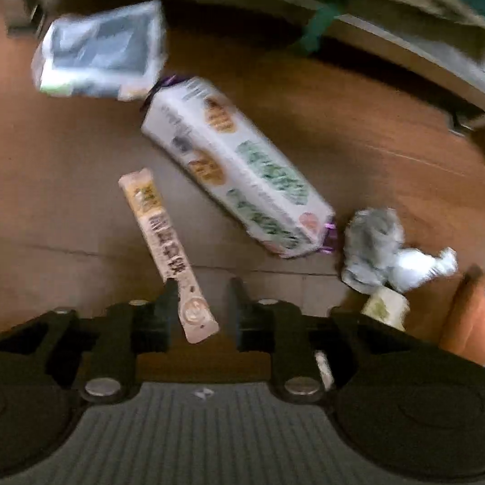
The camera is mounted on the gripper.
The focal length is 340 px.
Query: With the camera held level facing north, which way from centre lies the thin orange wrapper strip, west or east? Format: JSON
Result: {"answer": "west"}
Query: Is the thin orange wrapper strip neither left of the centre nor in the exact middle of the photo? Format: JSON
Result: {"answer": "no"}
